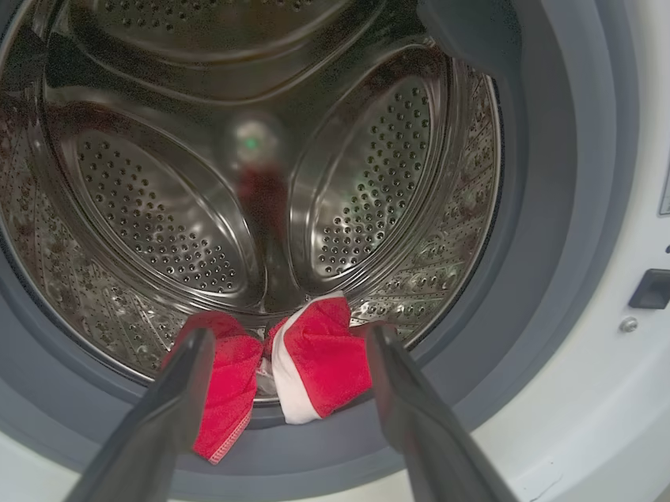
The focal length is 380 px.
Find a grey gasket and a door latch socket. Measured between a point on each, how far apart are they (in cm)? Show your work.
Grey gasket: pixel (494, 394), depth ~ 21.5 cm
Door latch socket: pixel (654, 288), depth ~ 18.8 cm
Offset in the image plane ~ 9.1 cm
Depth offset = 21.5 - 18.8 = 2.7 cm
Distance = sqrt(offset in the image plane**2 + depth offset**2) = sqrt(9.1**2 + 2.7**2) = 9.5 cm
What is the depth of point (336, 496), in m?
0.258
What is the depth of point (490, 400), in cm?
21.7
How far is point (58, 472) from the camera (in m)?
0.222
